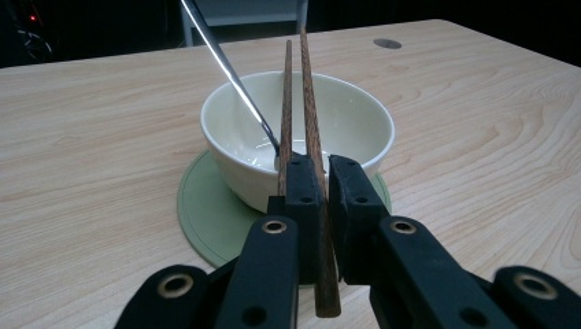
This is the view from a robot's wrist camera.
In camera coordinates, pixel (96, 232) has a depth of 19.0cm.
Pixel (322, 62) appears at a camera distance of 42.7cm.
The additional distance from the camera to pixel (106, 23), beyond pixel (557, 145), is 101.3cm.
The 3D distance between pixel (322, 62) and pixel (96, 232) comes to 34.9cm.
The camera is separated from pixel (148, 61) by 38.4cm.
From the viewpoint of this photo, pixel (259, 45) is 45.7cm away.
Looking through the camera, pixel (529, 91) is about 41.2cm away.
